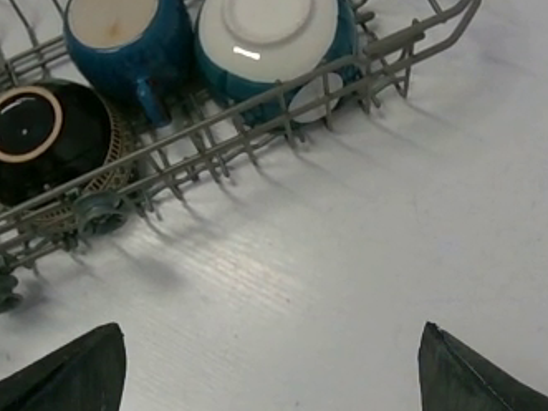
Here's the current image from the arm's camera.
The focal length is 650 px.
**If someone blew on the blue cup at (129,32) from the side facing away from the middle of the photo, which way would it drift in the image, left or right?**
right

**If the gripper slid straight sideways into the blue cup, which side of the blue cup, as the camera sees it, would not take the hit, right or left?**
left

